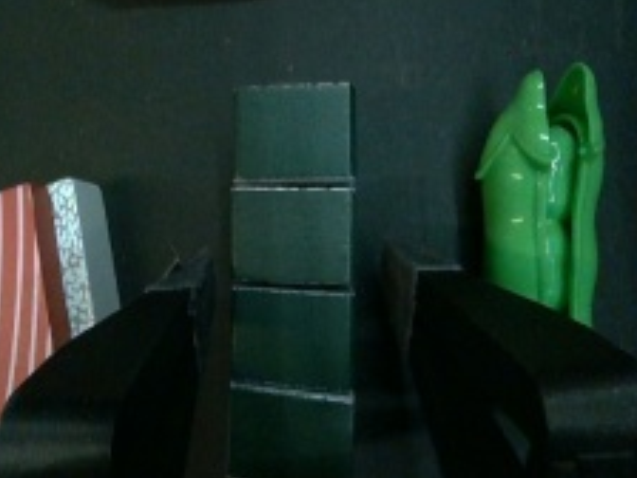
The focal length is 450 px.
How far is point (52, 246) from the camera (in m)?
0.14
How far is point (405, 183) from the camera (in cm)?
15.3
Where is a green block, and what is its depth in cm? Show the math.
Pixel: (300, 340)
Edge pixels: (234, 340), (351, 340)
Apparent size = 351 - 234 = 117 px
Physical size ~ 3.2 cm
Depth = focal length * physical size / apparent size = 450 * 3.2 / 117 = 12.3 cm
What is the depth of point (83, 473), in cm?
7.0
